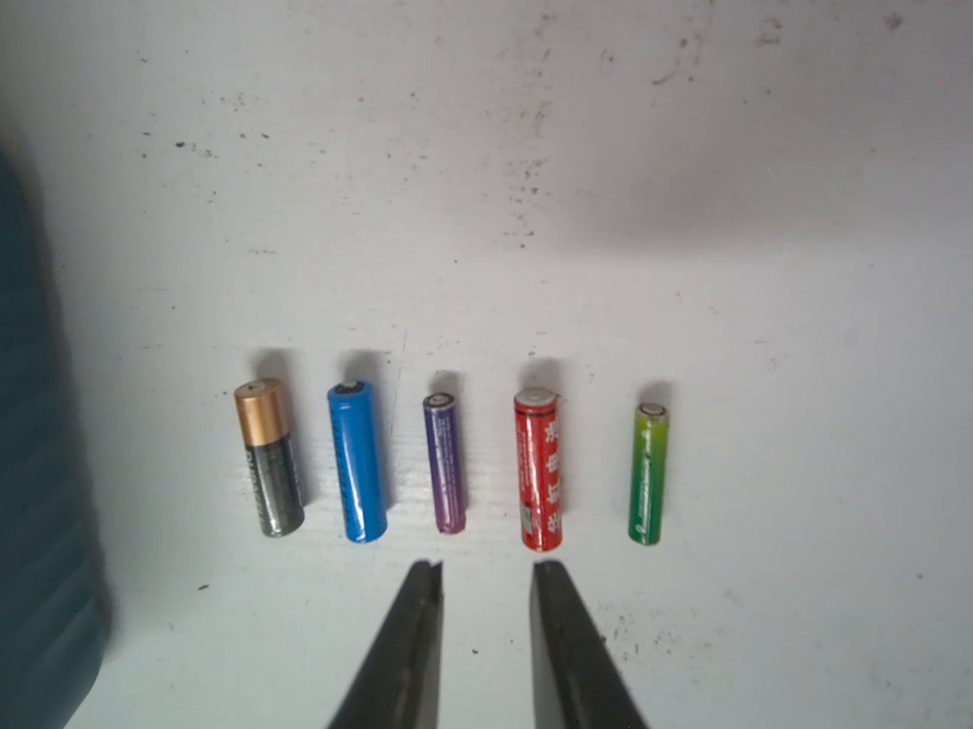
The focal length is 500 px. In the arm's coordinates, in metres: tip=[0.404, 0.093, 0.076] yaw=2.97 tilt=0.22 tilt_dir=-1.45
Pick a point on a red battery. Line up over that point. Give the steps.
Red battery: at (535, 405)
Spot straight below the gripper: (489, 419)
Error right in the picture ≈ 0.014 m
Error up in the picture ≈ 0.009 m
Picture right, in the arm's axes = (cos(yaw), sin(yaw)) = (cos(2.97), sin(2.97)) = (-0.985, 0.171)
Picture up, in the arm's axes = (-sin(yaw), cos(yaw)) = (-0.171, -0.985)
Move = error right × picture right + error up × picture up = 0.014 × (-0.985, 0.171) + 0.009 × (-0.171, -0.985) = (-0.015, -0.006) m
New position = tip + move = (0.404, 0.093) + (-0.015, -0.006) = (0.389, 0.087) m
Length of the move = √((-0.015)² + (-0.006)²) = 0.016 m
Lined up to begin with (within 0.02 m)? 0.016 < 0.02, so yes
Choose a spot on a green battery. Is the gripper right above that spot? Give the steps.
Green battery: at (649, 445)
Spot straight below the gripper: (489, 419)
Error right in the picture ≈ 0.049 m
Error up in the picture ≈ -0.003 m
Picture right, in the arm's axes = (cos(yaw), sin(yaw)) = (cos(2.97), sin(2.97)) = (-0.985, 0.171)
Picture up, in the arm's axes = (-sin(yaw), cos(yaw)) = (-0.171, -0.985)
Move = error right × picture right + error up × picture up = 0.049 × (-0.985, 0.171) + (-0.003) × (-0.171, -0.985) = (-0.048, 0.011) m
New position = tip + move = (0.404, 0.093) + (-0.048, 0.011) = (0.356, 0.104) m
Length of the move = √((-0.048)² + 0.011²) = 0.049 m
Lined up (within 0.02 m)? 0.049 ≥ 0.02, so no
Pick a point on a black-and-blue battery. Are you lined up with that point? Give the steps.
Black-and-blue battery: at (352, 395)
Spot straight below the gripper: (489, 419)
Error right in the picture ≈ -0.041 m
Error up in the picture ≈ 0.010 m
Picture right, in the arm's axes = (cos(yaw), sin(yaw)) = (cos(2.97), sin(2.97)) = (-0.985, 0.171)
Picture up, in the arm's axes = (-sin(yaw), cos(yaw)) = (-0.171, -0.985)
Move = error right × picture right + error up × picture up = -0.041 × (-0.985, 0.171) + 0.010 × (-0.171, -0.985) = (0.039, -0.017) m
New position = tip + move = (0.404, 0.093) + (0.039, -0.017) = (0.443, 0.076) m
Length of the move = √(0.039² + (-0.017)²) = 0.043 m
Lined up (within 0.02 m)? 0.043 ≥ 0.02, so no
